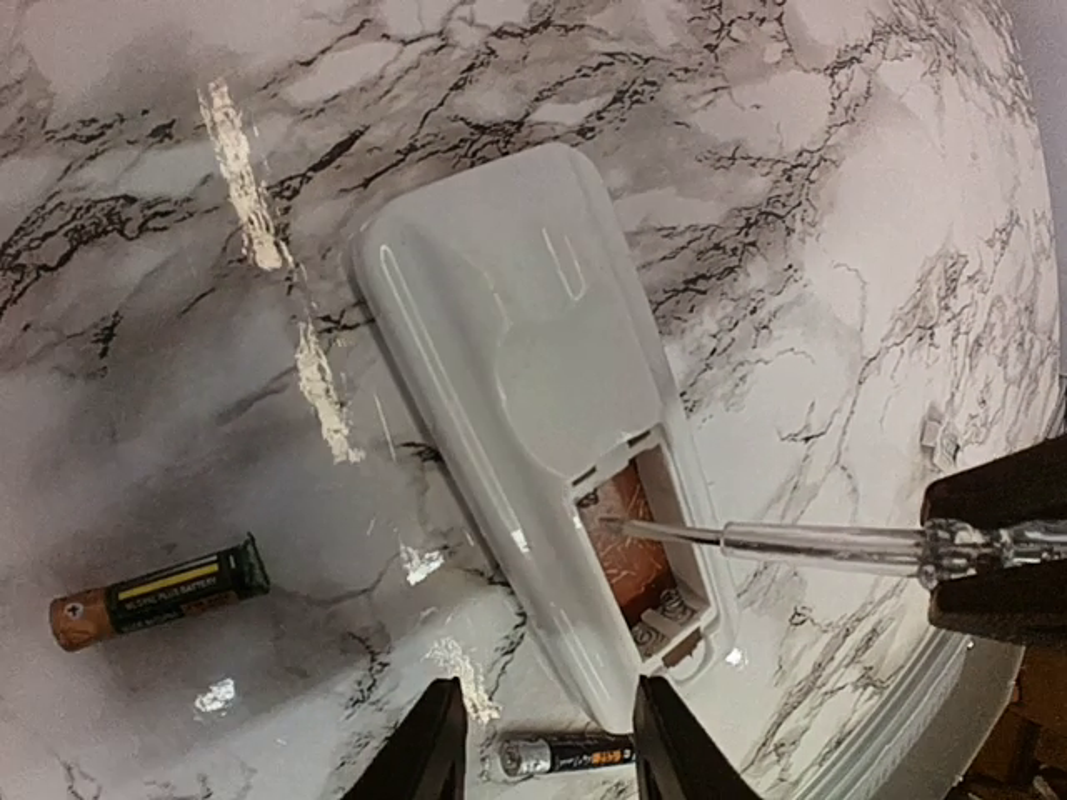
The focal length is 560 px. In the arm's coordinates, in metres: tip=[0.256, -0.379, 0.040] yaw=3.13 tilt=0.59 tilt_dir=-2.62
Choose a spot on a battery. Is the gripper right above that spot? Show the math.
Battery: at (227, 575)
Going straight down, the gripper lands at: (484, 636)
Gap right in the image: about -0.050 m
Gap up in the image: about 0.027 m
Image right, in the arm's axes = (cos(yaw), sin(yaw)) = (cos(3.13), sin(3.13)) = (-1.000, 0.012)
Image up, in the arm's axes = (-sin(yaw), cos(yaw)) = (-0.012, -1.000)
Move = gap right * image right + gap up * image up = -0.050 * (-1.000, 0.012) + 0.027 * (-0.012, -1.000) = (0.050, -0.028) m
Goal = tip + move = (0.256, -0.379) + (0.050, -0.028) = (0.306, -0.407) m
Length of the move = sqrt(0.050^2 + (-0.028)^2) = 0.057 m
Lined up (within 0.02 m)? 0.057 >= 0.02, so no
